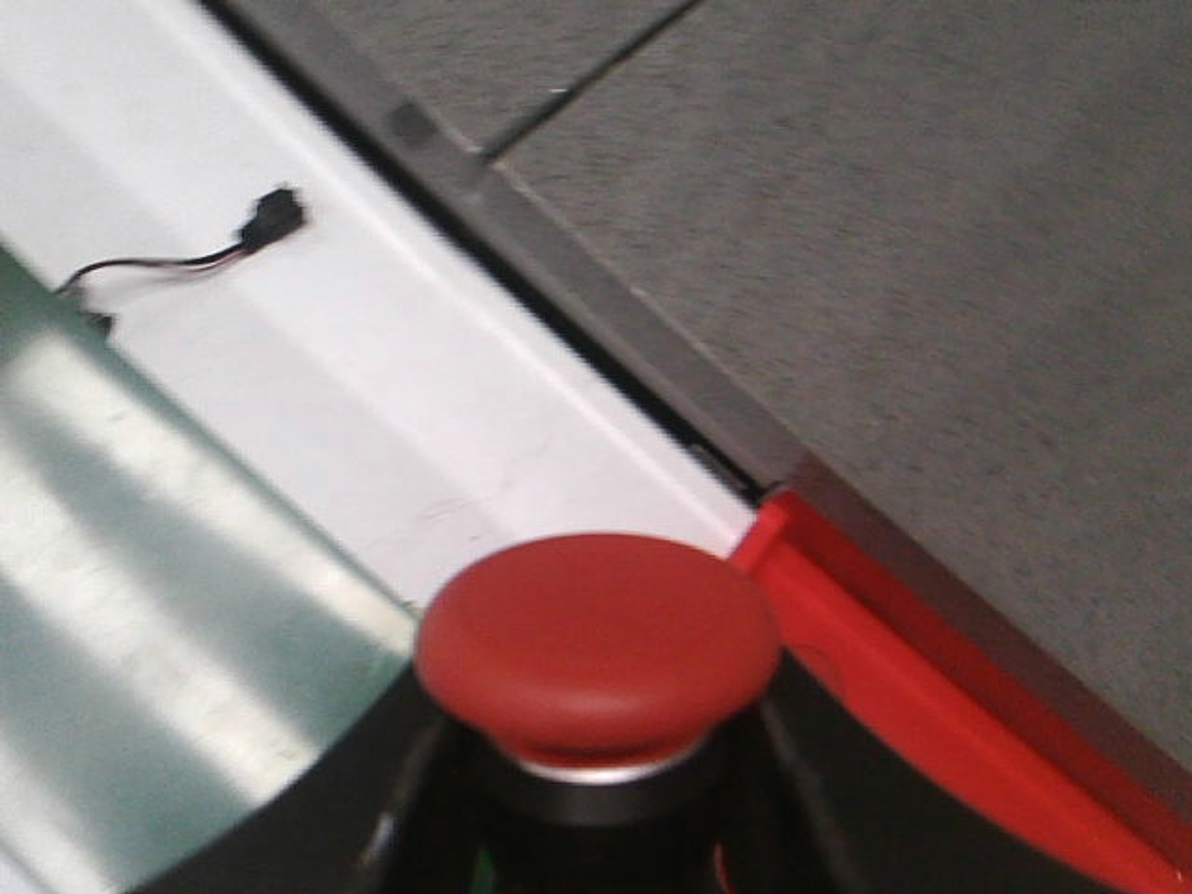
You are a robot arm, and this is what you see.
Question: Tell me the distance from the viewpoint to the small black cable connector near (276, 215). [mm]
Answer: Looks like 492 millimetres.

